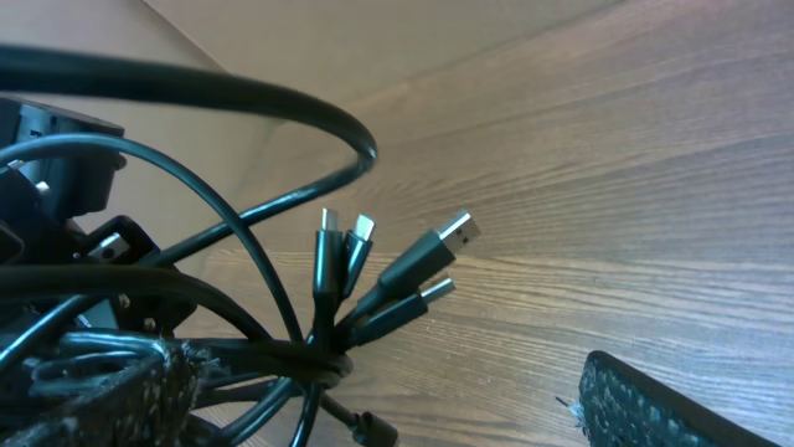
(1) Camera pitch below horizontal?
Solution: 40 degrees.
